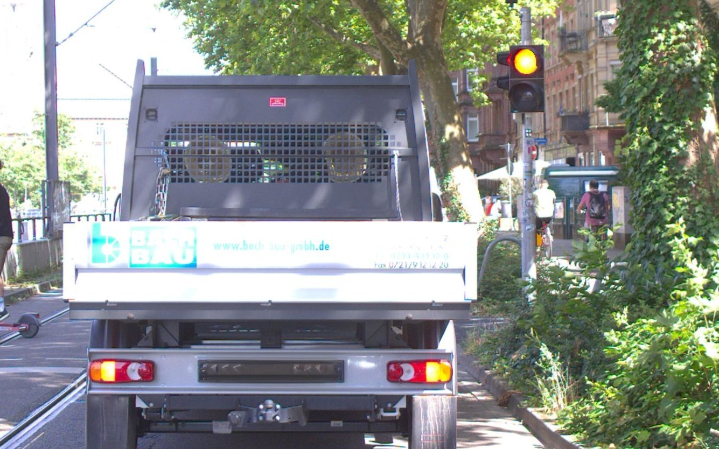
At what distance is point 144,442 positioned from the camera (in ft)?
32.6

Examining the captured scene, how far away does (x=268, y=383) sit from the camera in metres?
9.63

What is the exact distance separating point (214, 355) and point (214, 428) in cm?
41

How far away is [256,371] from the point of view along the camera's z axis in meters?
9.61

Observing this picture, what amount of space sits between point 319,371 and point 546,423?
10.3ft

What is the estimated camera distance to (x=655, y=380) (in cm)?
1077

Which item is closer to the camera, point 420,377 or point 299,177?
point 420,377

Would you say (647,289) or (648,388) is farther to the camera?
(647,289)

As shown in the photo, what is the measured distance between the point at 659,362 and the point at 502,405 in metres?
3.64

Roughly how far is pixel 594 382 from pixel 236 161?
3.19 metres

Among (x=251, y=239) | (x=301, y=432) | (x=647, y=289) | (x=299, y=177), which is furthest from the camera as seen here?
(x=647, y=289)

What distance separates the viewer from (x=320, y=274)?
9230 millimetres

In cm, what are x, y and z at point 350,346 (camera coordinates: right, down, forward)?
(-5, 74, 1117)

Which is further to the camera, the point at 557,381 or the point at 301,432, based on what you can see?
the point at 557,381

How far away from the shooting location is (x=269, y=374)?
966cm

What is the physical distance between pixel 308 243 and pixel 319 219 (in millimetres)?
1901

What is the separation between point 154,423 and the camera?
9.69 meters

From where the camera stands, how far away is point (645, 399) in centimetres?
1052

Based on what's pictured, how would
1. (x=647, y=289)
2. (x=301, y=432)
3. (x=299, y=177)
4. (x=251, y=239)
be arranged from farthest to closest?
(x=647, y=289) → (x=299, y=177) → (x=301, y=432) → (x=251, y=239)

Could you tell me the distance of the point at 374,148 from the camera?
38.2 feet

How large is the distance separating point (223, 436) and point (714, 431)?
272 cm

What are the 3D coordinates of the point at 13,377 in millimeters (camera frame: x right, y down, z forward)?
(-2948, 1295, 15658)

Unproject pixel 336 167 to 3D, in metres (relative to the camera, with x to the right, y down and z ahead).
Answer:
(-0.14, -0.36, 11.62)
